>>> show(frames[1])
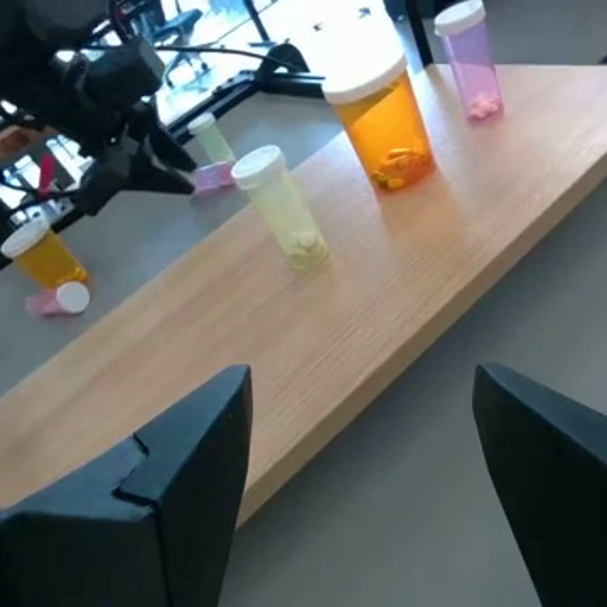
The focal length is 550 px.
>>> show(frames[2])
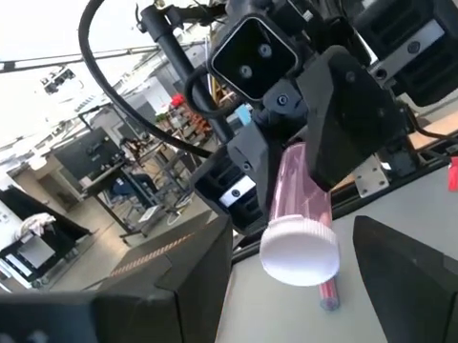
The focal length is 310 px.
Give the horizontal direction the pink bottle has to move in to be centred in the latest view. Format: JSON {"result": "left"}
